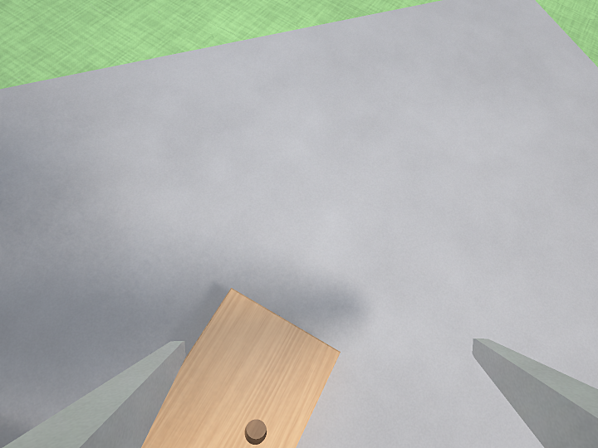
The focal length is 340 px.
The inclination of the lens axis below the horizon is 67°.
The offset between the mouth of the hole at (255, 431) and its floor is 1.0 centimetres.
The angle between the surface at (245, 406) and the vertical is 90°.
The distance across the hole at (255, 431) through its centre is 0.8 centimetres.
